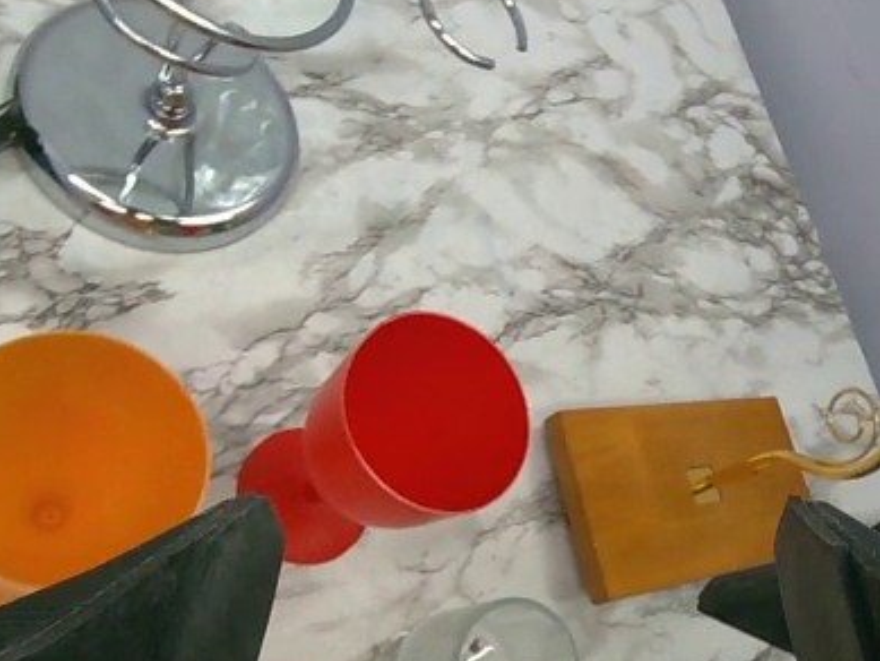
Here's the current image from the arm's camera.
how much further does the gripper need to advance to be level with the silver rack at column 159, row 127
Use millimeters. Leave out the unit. 338
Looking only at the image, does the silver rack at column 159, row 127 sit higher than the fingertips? yes
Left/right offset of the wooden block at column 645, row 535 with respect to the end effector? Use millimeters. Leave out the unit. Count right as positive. 58
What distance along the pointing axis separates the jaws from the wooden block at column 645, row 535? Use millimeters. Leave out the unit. 223
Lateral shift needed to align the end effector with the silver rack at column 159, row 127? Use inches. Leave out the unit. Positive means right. -8.3
